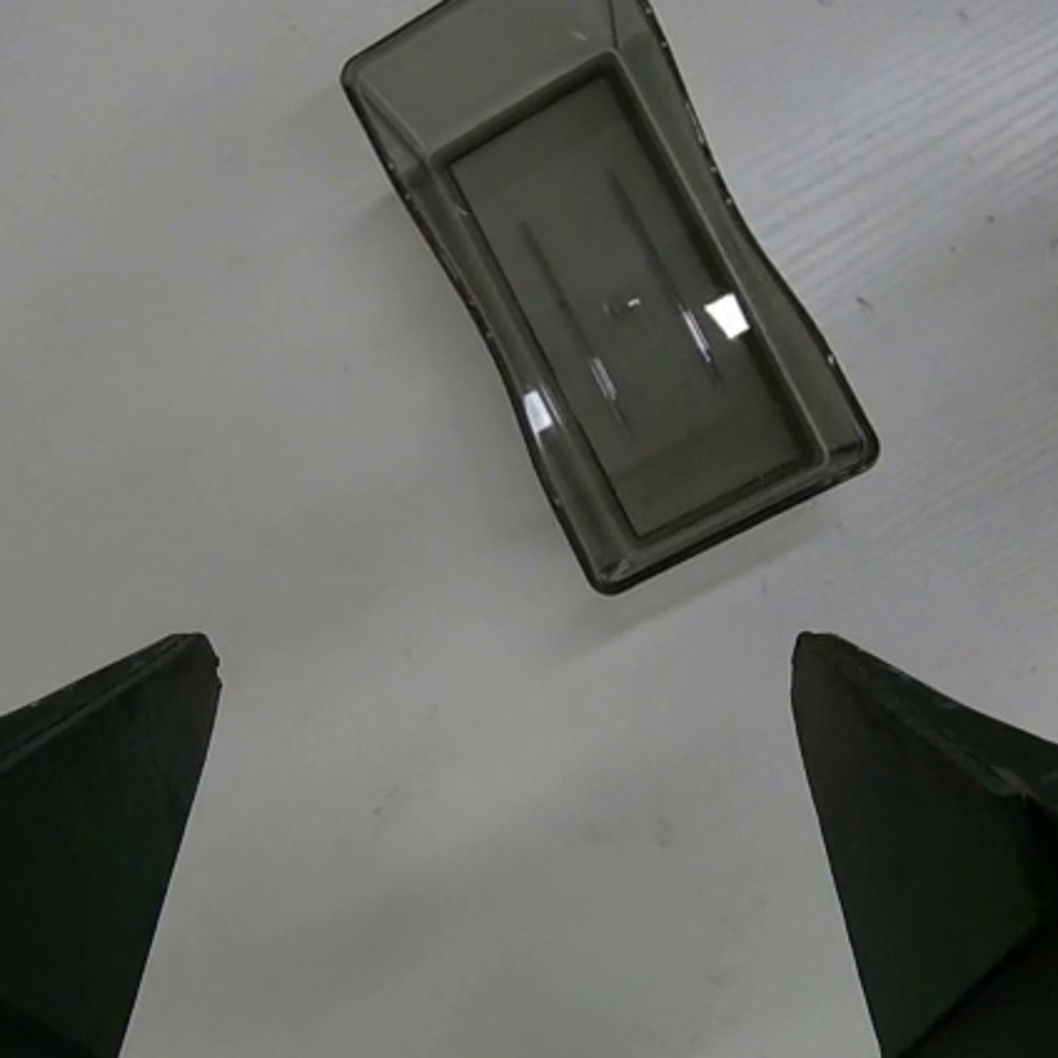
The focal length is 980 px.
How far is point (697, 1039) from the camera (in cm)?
31.5
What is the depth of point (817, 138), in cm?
29.9
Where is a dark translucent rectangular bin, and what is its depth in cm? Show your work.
Pixel: (679, 390)
Endpoints: (476, 318), (728, 192)
Size in the image = √((728 − 476)² + (318 − 192)²) = 282 px
Actual size ≈ 8.9 cm
Distance = focal length × actual size ÷ size in the image = 980 × 8.9 ÷ 282 = 30.9 cm
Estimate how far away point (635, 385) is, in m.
0.311
